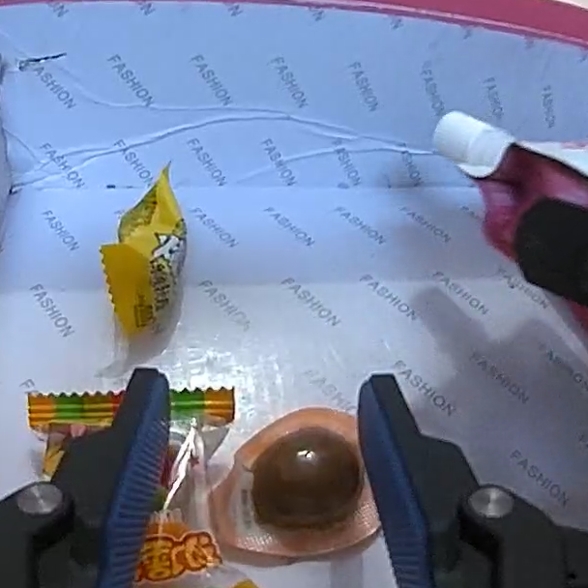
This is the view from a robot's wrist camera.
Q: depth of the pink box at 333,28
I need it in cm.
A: 18.3 centimetres
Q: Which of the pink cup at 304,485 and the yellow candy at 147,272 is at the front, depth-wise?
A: The pink cup
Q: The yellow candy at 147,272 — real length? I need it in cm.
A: 4.7 centimetres
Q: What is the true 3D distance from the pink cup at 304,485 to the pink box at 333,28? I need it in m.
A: 0.137 metres
